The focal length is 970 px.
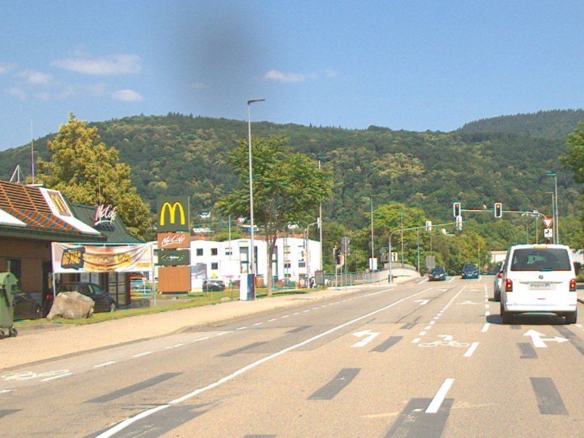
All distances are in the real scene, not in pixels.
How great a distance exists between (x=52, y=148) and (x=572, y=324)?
57.3 meters

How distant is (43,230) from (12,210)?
1324 mm

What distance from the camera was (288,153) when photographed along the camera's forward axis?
54.2 m

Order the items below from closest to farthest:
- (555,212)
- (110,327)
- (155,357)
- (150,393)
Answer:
(150,393), (155,357), (110,327), (555,212)

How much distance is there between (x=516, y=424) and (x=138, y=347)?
12965 millimetres

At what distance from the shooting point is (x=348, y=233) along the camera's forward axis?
66239mm

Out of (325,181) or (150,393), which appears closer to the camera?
(150,393)

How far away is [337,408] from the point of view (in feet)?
33.8

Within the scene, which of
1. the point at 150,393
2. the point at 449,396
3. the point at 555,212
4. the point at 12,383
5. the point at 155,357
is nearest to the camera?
the point at 449,396

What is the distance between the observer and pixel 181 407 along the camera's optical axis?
431 inches

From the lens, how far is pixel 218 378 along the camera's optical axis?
1398 cm

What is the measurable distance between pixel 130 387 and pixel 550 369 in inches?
228

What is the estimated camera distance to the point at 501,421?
9.04m

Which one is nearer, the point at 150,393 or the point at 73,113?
the point at 150,393

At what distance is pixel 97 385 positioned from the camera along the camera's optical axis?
13.6 metres

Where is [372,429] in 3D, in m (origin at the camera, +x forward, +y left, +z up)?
(8.85, -0.74, -1.84)

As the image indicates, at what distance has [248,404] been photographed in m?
10.8

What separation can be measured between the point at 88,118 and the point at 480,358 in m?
63.5

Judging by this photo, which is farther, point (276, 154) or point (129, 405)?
point (276, 154)

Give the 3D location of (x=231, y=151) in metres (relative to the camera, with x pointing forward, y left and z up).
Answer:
(54.97, 3.29, 3.59)

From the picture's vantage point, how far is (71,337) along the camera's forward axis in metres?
23.3

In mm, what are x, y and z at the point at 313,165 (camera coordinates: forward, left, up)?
(55159, -1217, 2900)

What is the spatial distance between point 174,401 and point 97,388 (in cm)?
189
